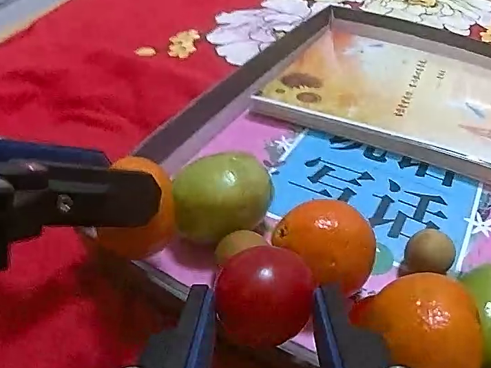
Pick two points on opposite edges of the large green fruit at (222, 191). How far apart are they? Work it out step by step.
Physical size ≈ 3.6 cm
Edges: (217, 153), (228, 233)
Apparent size = √((228 − 217)² + (233 − 153)²) = 81 px
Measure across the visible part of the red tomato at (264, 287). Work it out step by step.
Physical size ≈ 2.9 cm
Edges: (264, 246), (264, 346)
Apparent size = 346 − 246 = 100 px
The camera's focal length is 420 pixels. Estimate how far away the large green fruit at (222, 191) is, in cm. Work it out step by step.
Distance from the camera = focal length × physical size ÷ apparent size = 420 × 3.6 ÷ 81 = 18.7 cm
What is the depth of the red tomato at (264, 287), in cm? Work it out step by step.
Distance from the camera = focal length × physical size ÷ apparent size = 420 × 2.9 ÷ 100 = 12.2 cm
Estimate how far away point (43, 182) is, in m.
0.097
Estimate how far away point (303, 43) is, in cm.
33.4
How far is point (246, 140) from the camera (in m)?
0.261
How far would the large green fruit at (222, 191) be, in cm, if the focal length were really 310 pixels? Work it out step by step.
Distance from the camera = focal length × physical size ÷ apparent size = 310 × 3.6 ÷ 81 = 13.8 cm
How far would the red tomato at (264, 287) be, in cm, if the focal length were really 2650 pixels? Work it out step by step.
Distance from the camera = focal length × physical size ÷ apparent size = 2650 × 2.9 ÷ 100 = 76.8 cm
